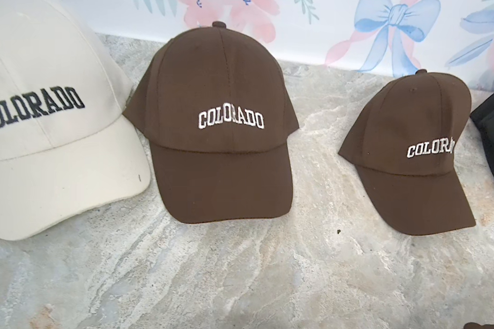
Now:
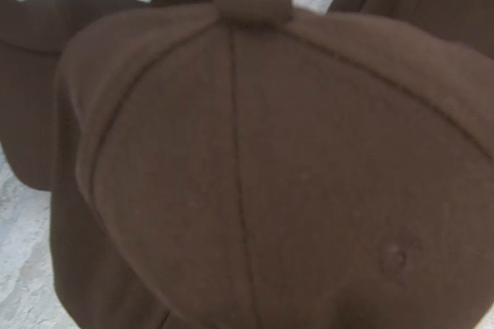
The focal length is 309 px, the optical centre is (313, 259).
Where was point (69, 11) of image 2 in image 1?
[229, 131]
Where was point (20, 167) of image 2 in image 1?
[183, 213]
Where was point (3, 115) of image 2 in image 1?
[173, 187]
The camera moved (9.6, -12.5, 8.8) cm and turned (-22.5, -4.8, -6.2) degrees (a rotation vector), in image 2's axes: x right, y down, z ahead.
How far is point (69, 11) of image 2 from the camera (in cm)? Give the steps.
Same point in image 1: (229, 131)
Lens distortion: small, but non-square pixels can throw off triangulation
Depth ≈ 17.8 cm
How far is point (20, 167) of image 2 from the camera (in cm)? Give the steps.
Same point in image 1: (183, 213)
Lens distortion: small
Without the rotation = (183, 213) rotated by (22.5, 4.8, 6.2) degrees = (208, 63)
Parallax in x = 208 − 20 = 188 px
Pixels from centre = 208 − 313 = -105 px
Depth = (focal length × move right − pixels from centre × move ahead) / parallax = (309 × 9.6 − (-105) × 8.8) / 188 = (2966.4 − (-924)) / 188 = 3890.4 / 188 = 20.7 cm
